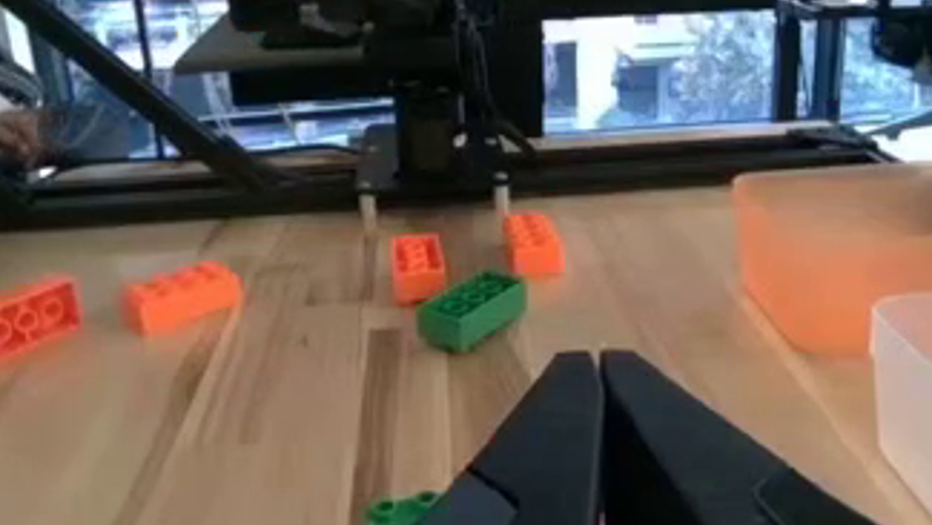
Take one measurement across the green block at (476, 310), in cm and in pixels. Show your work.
True size ~ 6.4 cm
Opposite edges: (427, 338), (522, 285)
Size in pixels = sqrt((522 - 427)**2 + (338 - 285)**2) = 109 px
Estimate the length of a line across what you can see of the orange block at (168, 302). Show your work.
True size ~ 6.9 cm
Opposite edges: (127, 315), (239, 280)
Size in pixels = sqrt((239 - 127)**2 + (315 - 280)**2) = 117 px
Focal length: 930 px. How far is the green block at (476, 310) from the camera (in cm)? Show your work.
Distance from the camera = focal length * true size / size in pixels = 930 * 6.4 / 109 = 54.6 cm
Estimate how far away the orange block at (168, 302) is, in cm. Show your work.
Distance from the camera = focal length * true size / size in pixels = 930 * 6.9 / 117 = 54.8 cm
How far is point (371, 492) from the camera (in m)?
0.398
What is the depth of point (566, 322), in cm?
54.7
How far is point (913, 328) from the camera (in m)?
0.413
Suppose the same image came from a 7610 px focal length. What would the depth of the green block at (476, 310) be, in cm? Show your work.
Distance from the camera = focal length * true size / size in pixels = 7610 * 6.4 / 109 = 446.8 cm
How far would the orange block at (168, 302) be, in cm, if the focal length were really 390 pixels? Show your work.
Distance from the camera = focal length * true size / size in pixels = 390 * 6.9 / 117 = 23.0 cm
